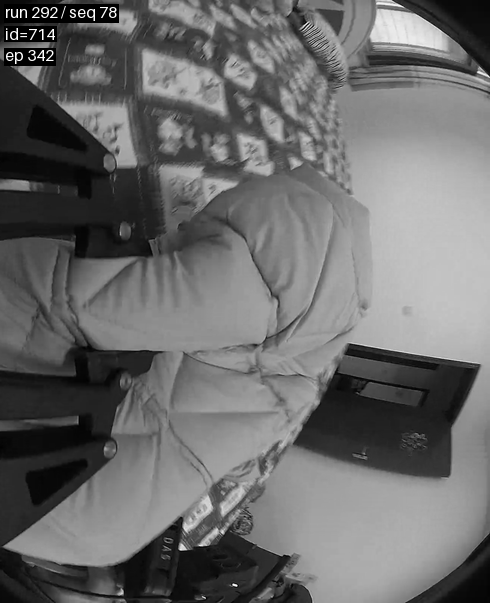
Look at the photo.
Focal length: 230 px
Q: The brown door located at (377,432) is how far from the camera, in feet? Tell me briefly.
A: From the viewpoint of this photo, the brown door located at (377,432) is 5.5 ft away.
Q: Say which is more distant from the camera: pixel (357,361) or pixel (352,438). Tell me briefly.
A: Between pixel (352,438) and pixel (357,361), the one that lies farther from the camera is pixel (357,361).
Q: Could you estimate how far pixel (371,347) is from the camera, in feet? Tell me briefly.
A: Pixel (371,347) appears at a camera distance of 6.3 ft.
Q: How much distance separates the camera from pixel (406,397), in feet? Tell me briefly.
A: In this image, the depth of pixel (406,397) is roughly 9.4 ft.
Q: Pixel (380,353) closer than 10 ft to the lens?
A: Yes.
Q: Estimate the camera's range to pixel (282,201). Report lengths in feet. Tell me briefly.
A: The distance between the lens and pixel (282,201) is 0.3 ft.
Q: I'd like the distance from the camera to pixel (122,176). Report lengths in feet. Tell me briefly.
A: Looking through the camera, pixel (122,176) is about 0.5 ft away.
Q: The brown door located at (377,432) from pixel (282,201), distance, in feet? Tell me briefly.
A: Straight-line distance, the brown door located at (377,432) to pixel (282,201): 8.1 ft.
